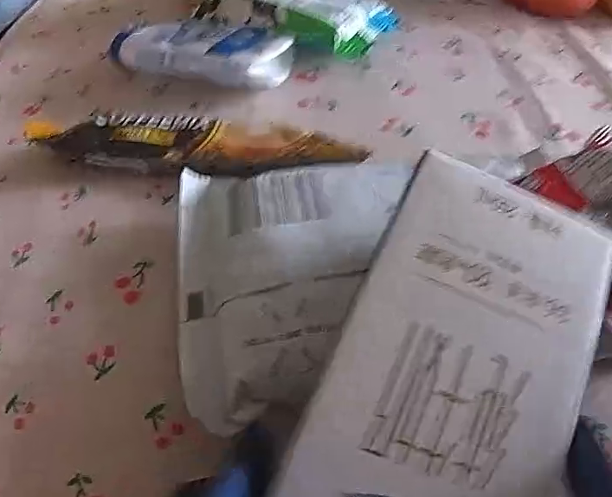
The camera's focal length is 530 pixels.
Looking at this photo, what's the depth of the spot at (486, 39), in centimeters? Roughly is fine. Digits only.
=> 29
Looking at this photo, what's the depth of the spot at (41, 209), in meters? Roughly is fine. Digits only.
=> 0.21
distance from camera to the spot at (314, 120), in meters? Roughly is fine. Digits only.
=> 0.23
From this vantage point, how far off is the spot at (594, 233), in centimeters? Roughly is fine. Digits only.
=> 12
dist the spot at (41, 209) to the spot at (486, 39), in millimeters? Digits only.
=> 257
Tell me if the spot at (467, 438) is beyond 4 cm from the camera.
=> yes
